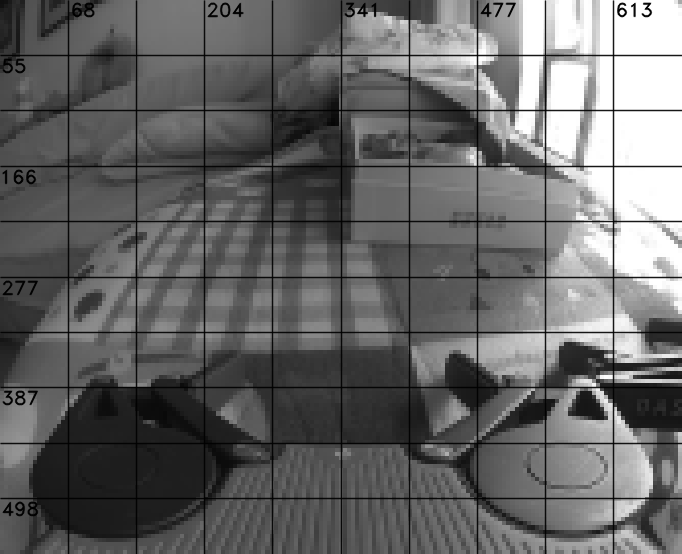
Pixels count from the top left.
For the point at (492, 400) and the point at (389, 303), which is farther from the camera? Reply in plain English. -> The farther one is the point at (389, 303).
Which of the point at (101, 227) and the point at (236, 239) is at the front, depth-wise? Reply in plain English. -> The point at (236, 239) sits closer.
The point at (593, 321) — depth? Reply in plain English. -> Its depth is about 7.0 inches.
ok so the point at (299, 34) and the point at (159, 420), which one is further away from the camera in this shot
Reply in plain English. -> The point at (299, 34) sits farther back.
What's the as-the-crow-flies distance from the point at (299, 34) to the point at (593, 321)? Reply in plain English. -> About 49.5 inches, straight-line.
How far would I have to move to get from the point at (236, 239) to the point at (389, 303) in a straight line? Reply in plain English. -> I'd say 5.5 inches.
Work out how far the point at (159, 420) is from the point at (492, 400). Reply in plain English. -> Roughly 4.0 inches.
